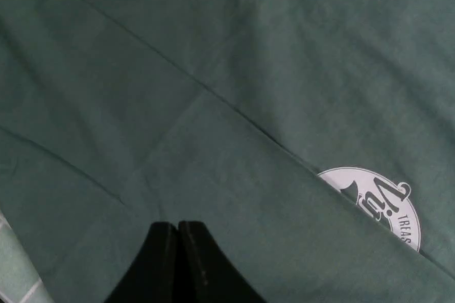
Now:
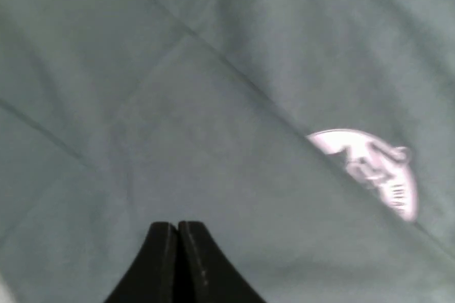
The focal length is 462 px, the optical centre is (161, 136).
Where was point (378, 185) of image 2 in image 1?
[385, 217]
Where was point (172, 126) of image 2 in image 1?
[196, 168]
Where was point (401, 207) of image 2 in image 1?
[408, 236]
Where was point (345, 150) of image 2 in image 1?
[353, 185]
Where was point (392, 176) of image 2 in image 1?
[397, 209]
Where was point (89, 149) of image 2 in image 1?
[123, 190]
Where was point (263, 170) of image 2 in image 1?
[279, 205]
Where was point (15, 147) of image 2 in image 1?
[58, 190]
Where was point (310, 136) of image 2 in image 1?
[320, 175]
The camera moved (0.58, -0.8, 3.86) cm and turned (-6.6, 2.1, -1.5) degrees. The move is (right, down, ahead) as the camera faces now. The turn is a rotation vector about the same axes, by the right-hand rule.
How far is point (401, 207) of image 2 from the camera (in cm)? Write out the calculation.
In image 1: (408, 236)
Lens distortion: small
Corrected for the turn = (408, 236) rotated by (6.6, -2.1, 1.5) degrees = (380, 186)
Disparity in x = 380 - 401 = -21 px
Pixels from centre = 380 - 161 = 219 px
Depth = (focal length * move right - pixels from centre * move ahead) / disparity = (462 * 0.58 - 219 * 3.86) / (-21) = (267.96 - 845.34) / (-21) = -577.38 / (-21) = 27.5 cm
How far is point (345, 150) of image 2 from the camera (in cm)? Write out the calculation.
In image 1: (353, 185)
Lens distortion: small
Corrected for the turn = (353, 185) rotated by (6.6, -2.1, 1.5) degrees = (332, 136)
Disparity in y = 136 - 150 = -14 px
Pixels from centre = 136 - 136 = 0 px
Depth = (focal length * move down - pixels from centre * move ahead) / disparity = (462 * (-0.8) - 0 * 3.86) / (-14) = (-369.6 - 0) / (-14) = -369.6 / (-14) = 26.4 cm
